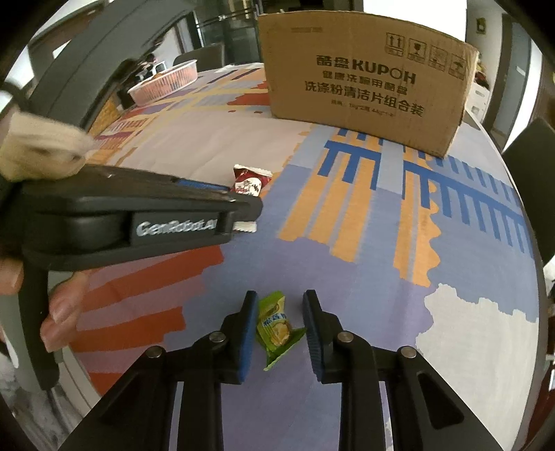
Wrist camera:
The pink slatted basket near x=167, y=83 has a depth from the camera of 439mm.
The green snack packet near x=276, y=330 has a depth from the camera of 108mm.
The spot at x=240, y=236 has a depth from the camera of 158mm.
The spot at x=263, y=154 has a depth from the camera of 212mm.
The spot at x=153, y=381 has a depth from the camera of 49mm.
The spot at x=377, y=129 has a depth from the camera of 204mm.
